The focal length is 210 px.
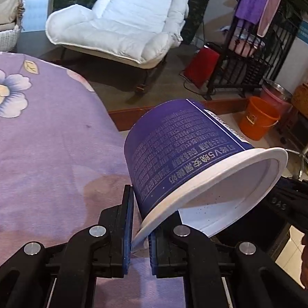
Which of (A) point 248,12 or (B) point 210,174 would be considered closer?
(B) point 210,174

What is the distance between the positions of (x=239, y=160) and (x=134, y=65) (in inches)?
42.75

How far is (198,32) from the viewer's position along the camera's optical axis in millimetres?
2510

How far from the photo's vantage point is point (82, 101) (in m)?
0.296

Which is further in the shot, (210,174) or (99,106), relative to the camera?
(99,106)

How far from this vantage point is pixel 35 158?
0.207 meters

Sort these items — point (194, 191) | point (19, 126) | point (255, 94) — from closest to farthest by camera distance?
point (194, 191)
point (19, 126)
point (255, 94)

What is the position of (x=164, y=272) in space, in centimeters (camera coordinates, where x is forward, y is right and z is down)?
(6.7, 0.4, 4.2)

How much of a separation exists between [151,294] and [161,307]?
0.051ft

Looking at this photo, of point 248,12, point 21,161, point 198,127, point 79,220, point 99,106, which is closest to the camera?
point 198,127

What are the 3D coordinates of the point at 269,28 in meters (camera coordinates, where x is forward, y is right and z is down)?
(1.314, 0.972, -0.992)

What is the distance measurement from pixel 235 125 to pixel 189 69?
1.982ft

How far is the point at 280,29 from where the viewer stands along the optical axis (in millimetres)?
1561

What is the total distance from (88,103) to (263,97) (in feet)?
5.789

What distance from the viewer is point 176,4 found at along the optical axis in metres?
1.416

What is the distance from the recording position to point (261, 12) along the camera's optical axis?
3.567ft

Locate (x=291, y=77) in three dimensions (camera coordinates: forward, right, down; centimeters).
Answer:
(172.1, 141.9, -74.3)

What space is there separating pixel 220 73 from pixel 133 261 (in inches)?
60.00

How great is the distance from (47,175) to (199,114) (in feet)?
0.537

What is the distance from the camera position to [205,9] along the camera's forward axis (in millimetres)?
2284

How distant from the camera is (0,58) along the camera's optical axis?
31.1cm

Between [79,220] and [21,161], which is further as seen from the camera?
[21,161]

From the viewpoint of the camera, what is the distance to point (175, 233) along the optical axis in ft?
0.258
